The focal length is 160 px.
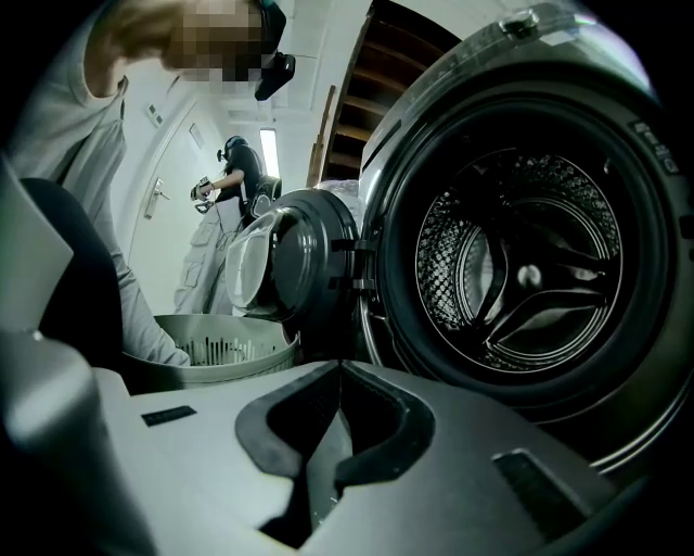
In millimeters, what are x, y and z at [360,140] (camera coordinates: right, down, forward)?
(162, -1282, 1234)

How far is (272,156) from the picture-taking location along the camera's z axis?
6.432 feet

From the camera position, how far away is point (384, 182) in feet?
0.98

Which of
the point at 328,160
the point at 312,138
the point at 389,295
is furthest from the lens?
the point at 312,138

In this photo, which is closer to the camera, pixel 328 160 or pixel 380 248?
pixel 380 248

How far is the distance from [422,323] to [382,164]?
32.4 centimetres

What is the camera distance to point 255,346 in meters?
0.40

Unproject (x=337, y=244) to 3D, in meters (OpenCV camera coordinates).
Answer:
(-0.011, -0.073, 0.336)

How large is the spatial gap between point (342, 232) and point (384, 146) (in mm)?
223

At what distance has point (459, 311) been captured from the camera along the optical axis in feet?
1.72

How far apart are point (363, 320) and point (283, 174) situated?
3.11 meters

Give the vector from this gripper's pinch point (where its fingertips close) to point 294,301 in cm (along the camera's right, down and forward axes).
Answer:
(-10.5, -0.3, 25.9)

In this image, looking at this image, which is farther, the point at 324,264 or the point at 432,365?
the point at 324,264

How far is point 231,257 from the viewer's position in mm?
415

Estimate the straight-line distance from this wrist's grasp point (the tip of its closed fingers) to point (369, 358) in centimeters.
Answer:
21.8

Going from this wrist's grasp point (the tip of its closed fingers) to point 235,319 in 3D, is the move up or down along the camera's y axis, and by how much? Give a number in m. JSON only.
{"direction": "down", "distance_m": 0.057}

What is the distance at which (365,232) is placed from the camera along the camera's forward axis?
13.68 inches

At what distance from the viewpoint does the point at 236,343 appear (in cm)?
39.1

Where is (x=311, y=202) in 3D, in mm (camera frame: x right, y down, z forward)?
(-79, -195, 387)

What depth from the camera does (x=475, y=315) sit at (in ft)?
1.57

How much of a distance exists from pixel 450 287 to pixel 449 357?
0.41 metres

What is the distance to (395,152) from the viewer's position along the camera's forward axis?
0.846ft

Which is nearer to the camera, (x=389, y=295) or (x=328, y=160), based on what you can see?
(x=389, y=295)

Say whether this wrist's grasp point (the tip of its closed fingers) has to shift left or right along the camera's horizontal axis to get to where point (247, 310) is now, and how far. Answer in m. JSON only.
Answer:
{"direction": "left", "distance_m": 0.222}

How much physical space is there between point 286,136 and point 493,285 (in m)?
2.66

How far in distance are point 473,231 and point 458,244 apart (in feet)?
0.25

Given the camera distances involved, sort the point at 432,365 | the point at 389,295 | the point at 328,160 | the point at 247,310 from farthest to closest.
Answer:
the point at 328,160
the point at 247,310
the point at 389,295
the point at 432,365
